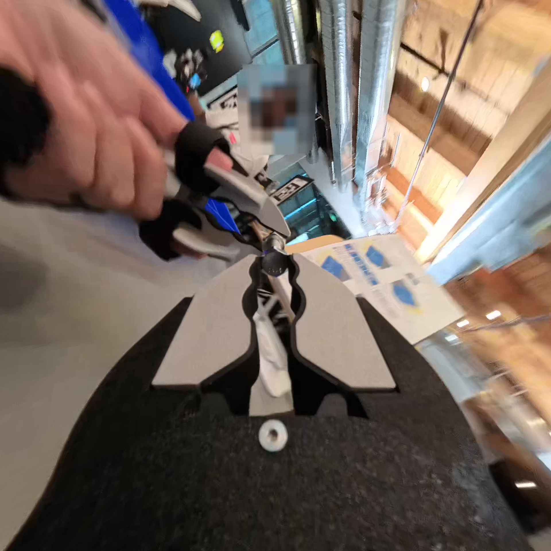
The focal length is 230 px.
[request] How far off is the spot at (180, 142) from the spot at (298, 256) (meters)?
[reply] 0.10 meters
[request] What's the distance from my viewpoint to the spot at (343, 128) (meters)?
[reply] 4.08 meters
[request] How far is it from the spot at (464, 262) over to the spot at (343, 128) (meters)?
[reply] 2.96 meters
